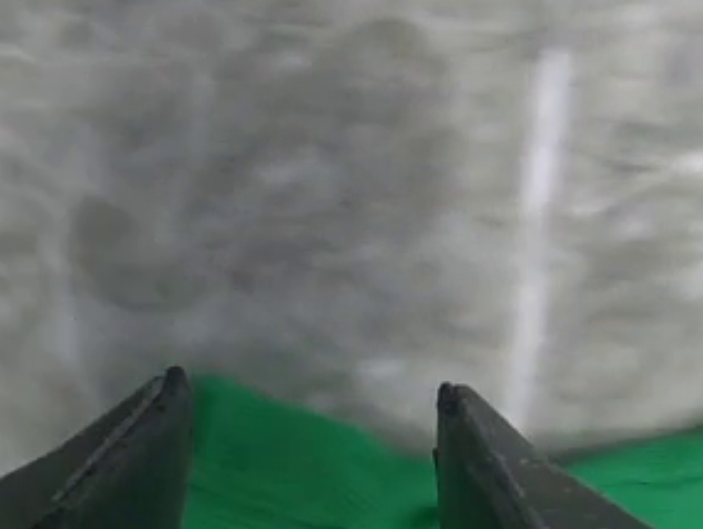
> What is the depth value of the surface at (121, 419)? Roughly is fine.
123 mm.
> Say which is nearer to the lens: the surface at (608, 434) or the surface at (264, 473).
The surface at (264, 473).
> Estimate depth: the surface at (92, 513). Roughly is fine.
97 mm.
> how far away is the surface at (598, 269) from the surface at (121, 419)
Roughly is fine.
113 mm.
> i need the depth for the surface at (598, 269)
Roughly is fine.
200 mm.
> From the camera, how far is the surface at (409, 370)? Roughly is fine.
190 mm.
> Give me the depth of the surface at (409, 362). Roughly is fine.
190 mm.
